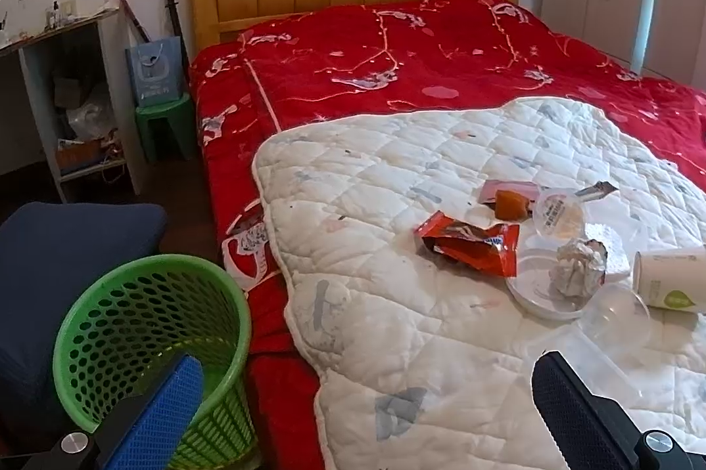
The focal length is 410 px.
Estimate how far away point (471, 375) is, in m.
0.29
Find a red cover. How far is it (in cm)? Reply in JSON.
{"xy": [470, 49], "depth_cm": 143.5}
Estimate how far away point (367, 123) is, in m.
0.68
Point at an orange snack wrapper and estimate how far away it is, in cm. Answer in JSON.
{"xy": [488, 251], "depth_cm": 36.3}
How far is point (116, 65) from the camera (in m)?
1.29
